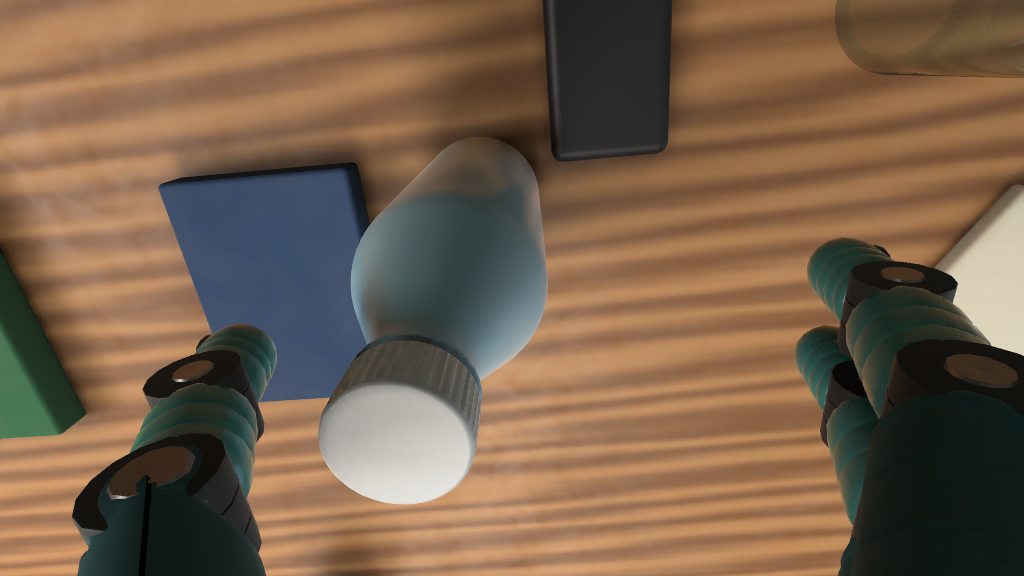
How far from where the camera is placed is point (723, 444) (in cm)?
37.4

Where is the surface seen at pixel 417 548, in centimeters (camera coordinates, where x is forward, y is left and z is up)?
(42.5, 7.9, -21.8)

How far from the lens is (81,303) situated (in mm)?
340

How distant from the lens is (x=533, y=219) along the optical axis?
0.621ft

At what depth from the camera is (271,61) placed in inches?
10.90

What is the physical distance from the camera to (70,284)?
1.096 ft

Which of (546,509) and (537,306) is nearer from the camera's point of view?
(537,306)

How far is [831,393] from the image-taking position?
0.106 metres

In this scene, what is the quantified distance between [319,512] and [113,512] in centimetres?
38.7

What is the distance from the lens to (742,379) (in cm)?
35.1

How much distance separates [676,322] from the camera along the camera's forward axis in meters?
0.334

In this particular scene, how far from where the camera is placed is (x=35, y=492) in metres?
0.410

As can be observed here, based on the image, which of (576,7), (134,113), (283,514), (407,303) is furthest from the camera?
(283,514)

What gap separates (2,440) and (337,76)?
0.392 meters

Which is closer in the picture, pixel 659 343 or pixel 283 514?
pixel 659 343

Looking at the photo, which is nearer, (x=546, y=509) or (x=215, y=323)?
(x=215, y=323)

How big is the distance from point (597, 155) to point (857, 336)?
209mm

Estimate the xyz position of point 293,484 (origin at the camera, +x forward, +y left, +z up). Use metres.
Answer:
(0.400, 0.172, -0.155)

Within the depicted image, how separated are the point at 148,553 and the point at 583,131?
0.840 ft

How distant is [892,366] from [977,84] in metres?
0.306

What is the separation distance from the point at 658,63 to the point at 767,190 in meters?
0.102

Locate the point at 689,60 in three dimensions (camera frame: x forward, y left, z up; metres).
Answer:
(0.271, -0.095, 0.122)

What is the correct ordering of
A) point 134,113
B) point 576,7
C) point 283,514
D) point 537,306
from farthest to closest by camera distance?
point 283,514
point 134,113
point 576,7
point 537,306
